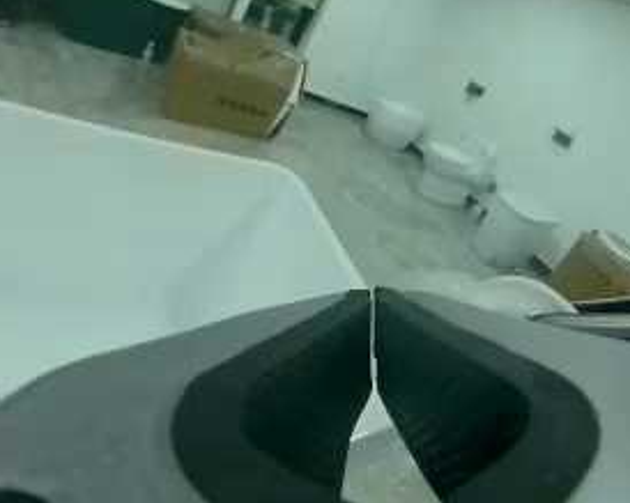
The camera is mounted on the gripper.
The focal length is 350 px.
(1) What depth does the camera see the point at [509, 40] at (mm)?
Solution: 2686 mm
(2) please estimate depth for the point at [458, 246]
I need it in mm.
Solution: 2448 mm
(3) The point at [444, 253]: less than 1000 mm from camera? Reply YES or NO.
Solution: NO
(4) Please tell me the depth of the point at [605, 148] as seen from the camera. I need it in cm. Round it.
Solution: 216 cm
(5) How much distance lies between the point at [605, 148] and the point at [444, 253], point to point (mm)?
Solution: 1632 mm
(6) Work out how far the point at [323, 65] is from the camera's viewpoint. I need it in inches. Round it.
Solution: 136 in
